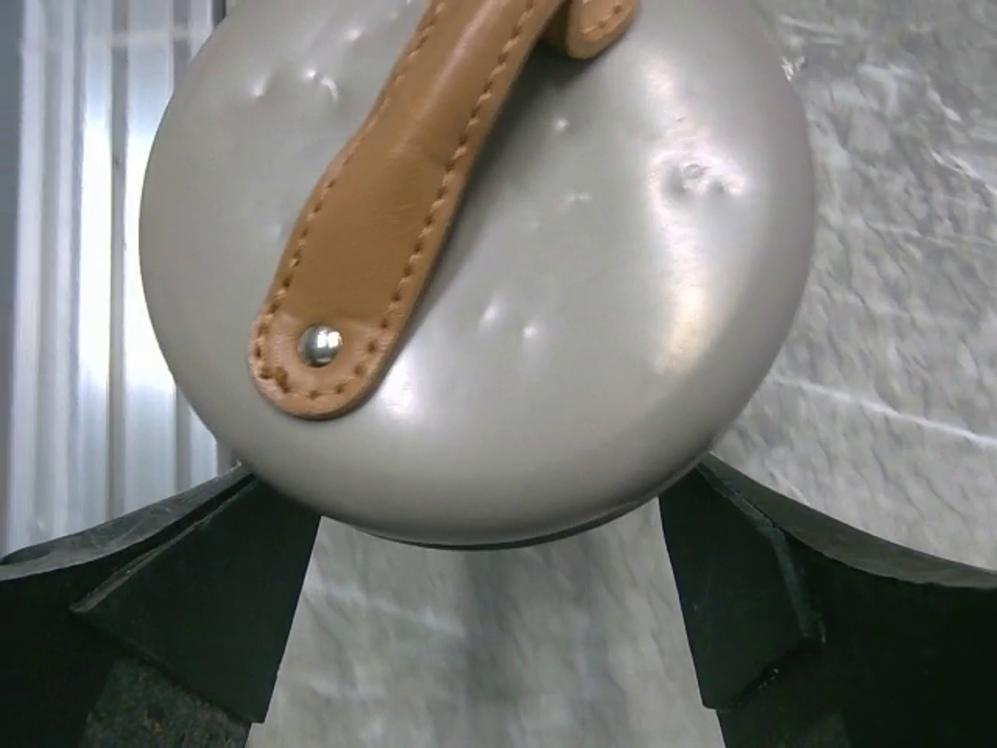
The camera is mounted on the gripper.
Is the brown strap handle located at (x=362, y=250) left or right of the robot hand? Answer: Left, as far as I can tell.
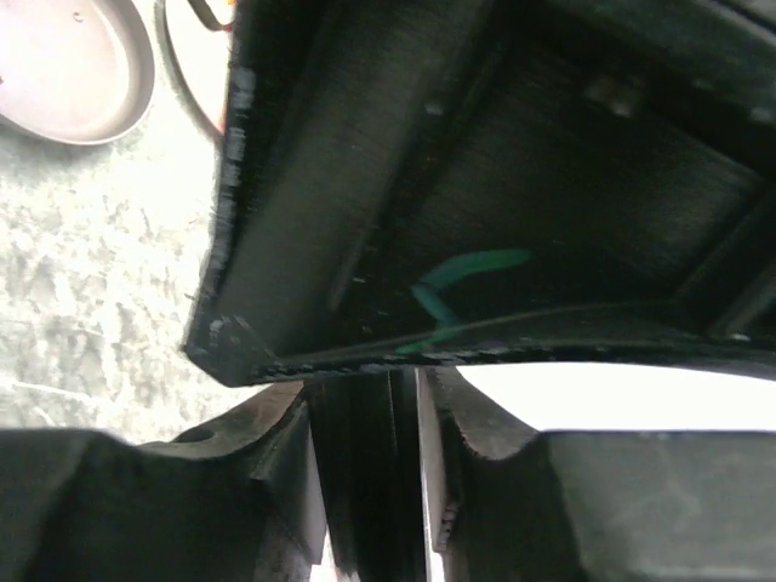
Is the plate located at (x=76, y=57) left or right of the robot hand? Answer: Left, as far as I can tell.
